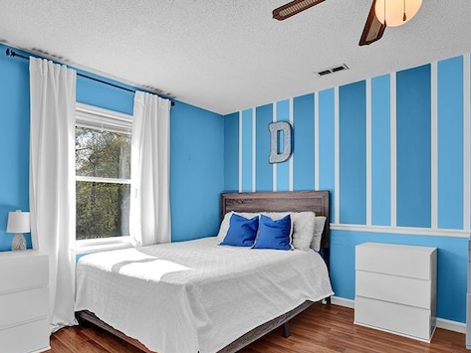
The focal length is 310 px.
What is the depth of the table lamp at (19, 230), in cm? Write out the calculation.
Endpoints: (18, 210), (18, 251)
Real size ~ 32.8 cm
Size in the image = 251 - 210 = 41 px
Distance from the camera = focal length * real size / size in the image = 310 * 32.8 / 41 = 248.0 cm
